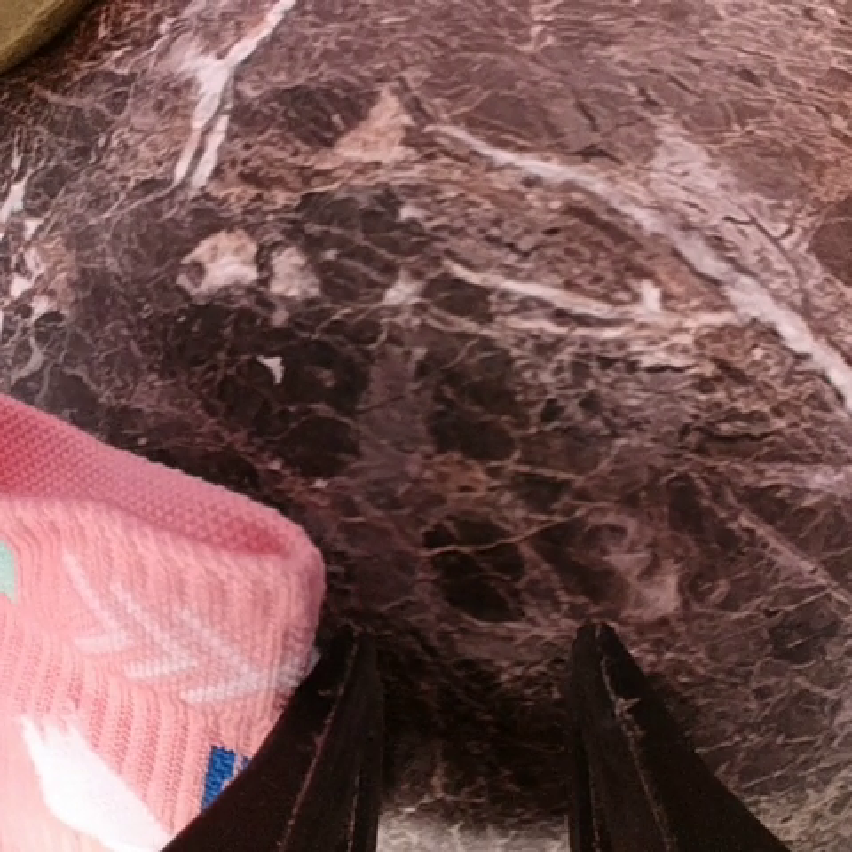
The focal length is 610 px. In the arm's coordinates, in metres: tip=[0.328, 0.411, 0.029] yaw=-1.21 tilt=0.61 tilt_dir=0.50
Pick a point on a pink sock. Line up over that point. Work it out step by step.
Pink sock: pixel (118, 611)
Spot straight below the gripper: (485, 612)
Offset right in the image ≈ -0.040 m
Offset up in the image ≈ 0.008 m
Image right, in the arm's axes = (cos(yaw), sin(yaw)) = (cos(-1.21), sin(-1.21)) = (0.353, -0.936)
Image up, in the arm's axes = (-sin(yaw), cos(yaw)) = (0.936, 0.353)
Move = offset right × image right + offset up × image up = -0.040 × (0.353, -0.936) + 0.008 × (0.936, 0.353) = (-0.007, 0.040) m
Goal = tip + move = (0.328, 0.411) + (-0.007, 0.040) = (0.321, 0.451) m
Length of the move = √((-0.007)² + 0.040²) = 0.041 m
Lined up before moving (within 0.02 m)? 0.041 ≥ 0.02, so no
